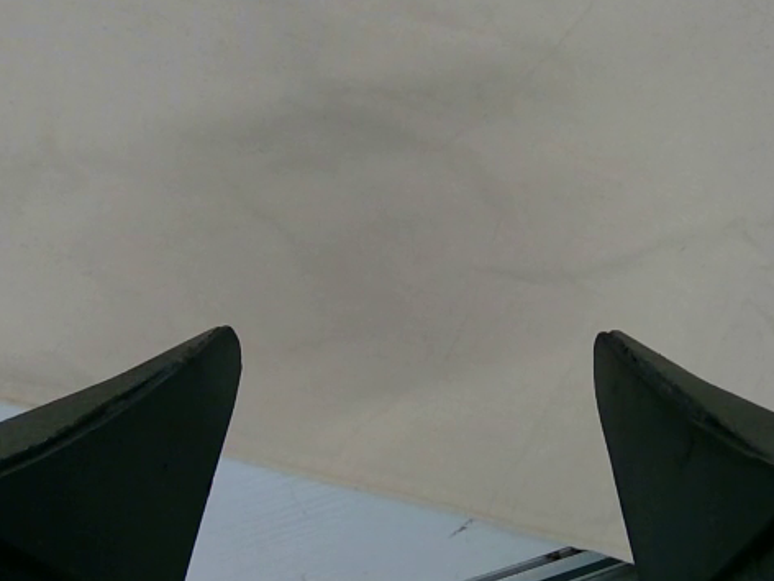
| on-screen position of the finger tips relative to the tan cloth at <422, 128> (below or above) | below |
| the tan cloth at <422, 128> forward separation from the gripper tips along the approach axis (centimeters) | 16 |
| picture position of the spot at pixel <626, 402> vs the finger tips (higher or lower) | lower |
